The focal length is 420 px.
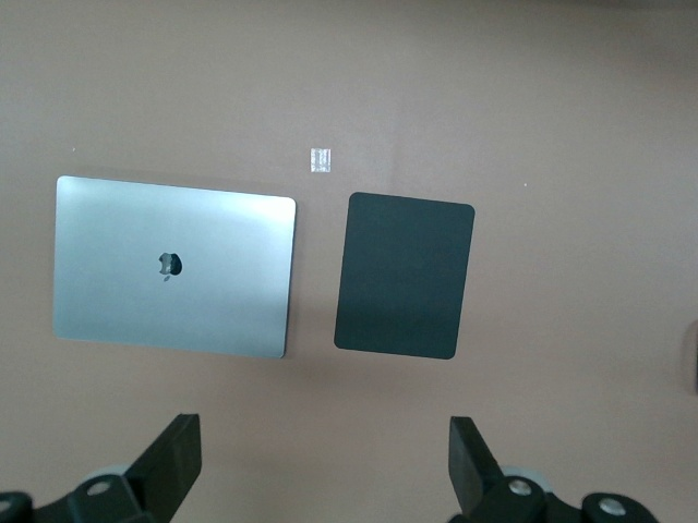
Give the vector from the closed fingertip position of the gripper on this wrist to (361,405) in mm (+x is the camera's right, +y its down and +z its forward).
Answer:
(23, 128, 409)

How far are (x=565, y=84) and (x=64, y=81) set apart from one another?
2.068 ft

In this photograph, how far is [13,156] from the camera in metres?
0.54

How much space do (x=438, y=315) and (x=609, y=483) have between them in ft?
1.14

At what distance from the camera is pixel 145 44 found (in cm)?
52.1

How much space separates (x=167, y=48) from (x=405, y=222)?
369mm

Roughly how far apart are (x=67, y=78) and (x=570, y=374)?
0.76 m

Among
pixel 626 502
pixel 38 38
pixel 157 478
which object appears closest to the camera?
pixel 626 502

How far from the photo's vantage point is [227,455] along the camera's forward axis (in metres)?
0.58

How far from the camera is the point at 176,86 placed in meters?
0.53

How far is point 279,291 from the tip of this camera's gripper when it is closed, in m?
0.39

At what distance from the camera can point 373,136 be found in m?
0.54

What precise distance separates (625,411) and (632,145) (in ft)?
1.18

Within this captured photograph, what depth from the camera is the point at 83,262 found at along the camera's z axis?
1.772ft

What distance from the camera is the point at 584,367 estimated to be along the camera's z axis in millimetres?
572

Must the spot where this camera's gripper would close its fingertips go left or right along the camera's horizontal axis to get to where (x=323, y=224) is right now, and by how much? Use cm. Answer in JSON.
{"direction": "left", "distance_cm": 2.7}

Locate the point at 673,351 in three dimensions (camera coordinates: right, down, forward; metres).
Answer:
(0.437, 0.116, 0.570)

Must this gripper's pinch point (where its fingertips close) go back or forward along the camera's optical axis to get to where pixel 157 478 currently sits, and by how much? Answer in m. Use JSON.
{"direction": "back", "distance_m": 0.046}

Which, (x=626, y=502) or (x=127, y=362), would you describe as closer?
(x=626, y=502)

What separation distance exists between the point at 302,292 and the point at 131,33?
0.39m

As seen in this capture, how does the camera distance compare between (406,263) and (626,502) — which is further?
(406,263)

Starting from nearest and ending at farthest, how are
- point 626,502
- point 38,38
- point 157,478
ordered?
point 626,502 → point 157,478 → point 38,38

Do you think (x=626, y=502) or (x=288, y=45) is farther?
(x=288, y=45)

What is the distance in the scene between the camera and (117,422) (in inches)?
22.55

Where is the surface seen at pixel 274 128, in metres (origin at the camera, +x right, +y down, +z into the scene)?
(-0.099, -0.175, 0.533)

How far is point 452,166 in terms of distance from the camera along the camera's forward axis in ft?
1.77

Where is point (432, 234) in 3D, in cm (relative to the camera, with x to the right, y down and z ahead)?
(10.4, -4.1, 54.9)
